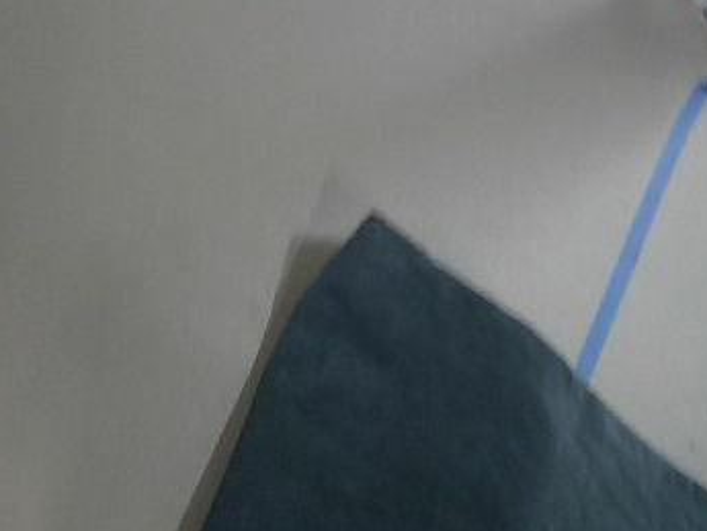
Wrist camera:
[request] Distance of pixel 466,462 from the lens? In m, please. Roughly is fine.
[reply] ~0.35 m
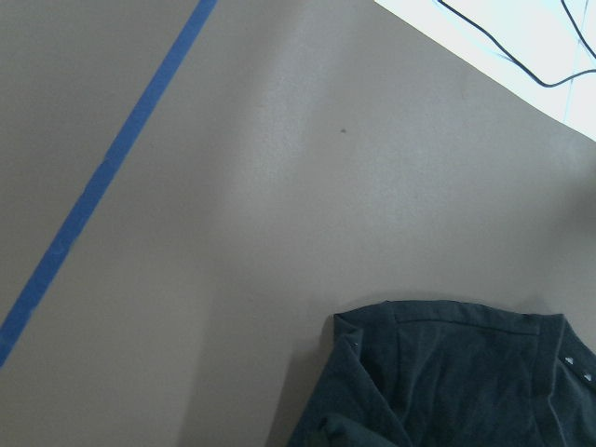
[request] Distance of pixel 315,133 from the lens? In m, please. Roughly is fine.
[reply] ~0.28 m
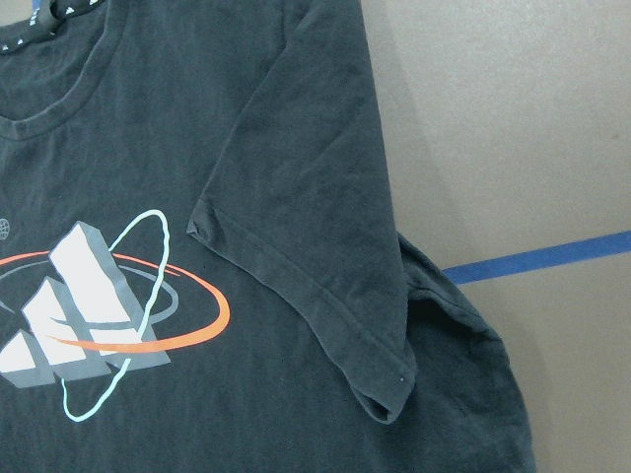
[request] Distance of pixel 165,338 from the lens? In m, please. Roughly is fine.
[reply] ~0.31 m
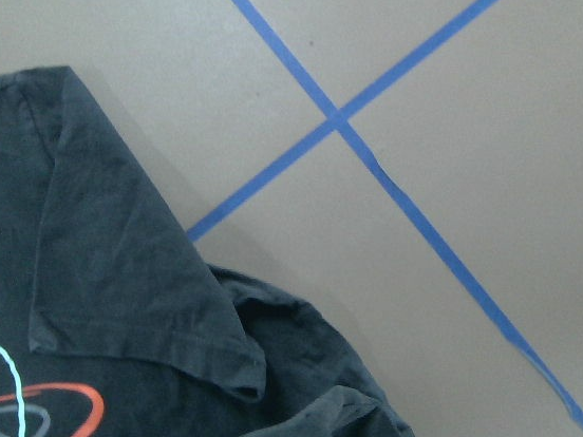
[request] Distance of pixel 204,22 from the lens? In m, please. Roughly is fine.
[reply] ~0.37 m
